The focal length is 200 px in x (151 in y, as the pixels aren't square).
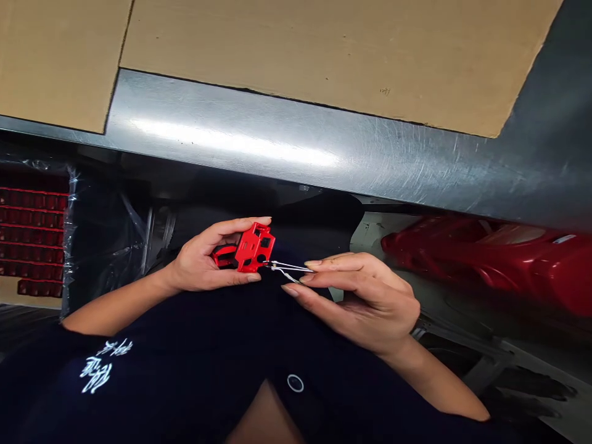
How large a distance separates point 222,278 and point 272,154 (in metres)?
0.20

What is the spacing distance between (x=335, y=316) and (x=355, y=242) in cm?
110.8

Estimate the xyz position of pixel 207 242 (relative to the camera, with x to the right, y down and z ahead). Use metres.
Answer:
(-0.087, 0.027, 0.180)

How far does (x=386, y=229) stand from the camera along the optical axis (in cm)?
131.4

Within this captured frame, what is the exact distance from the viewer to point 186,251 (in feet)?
0.59

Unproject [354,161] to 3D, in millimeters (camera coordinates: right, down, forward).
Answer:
(71, -103, 278)

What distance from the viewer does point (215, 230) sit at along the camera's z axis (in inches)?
7.02

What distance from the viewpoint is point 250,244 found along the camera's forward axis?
0.18 meters

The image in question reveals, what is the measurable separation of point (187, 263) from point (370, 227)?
1.20 m

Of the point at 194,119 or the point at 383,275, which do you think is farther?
the point at 194,119

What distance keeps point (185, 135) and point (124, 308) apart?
0.29 metres

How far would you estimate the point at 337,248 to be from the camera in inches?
20.43

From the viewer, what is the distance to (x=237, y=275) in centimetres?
19.0

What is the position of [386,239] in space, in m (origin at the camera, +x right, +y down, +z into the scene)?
(0.477, 0.129, 1.269)

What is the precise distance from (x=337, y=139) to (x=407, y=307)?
0.787 feet

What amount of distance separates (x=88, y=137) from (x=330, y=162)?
306 mm

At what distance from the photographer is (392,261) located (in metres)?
1.25

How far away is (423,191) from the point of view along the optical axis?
1.029 ft

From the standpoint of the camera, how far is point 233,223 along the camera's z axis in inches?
7.08
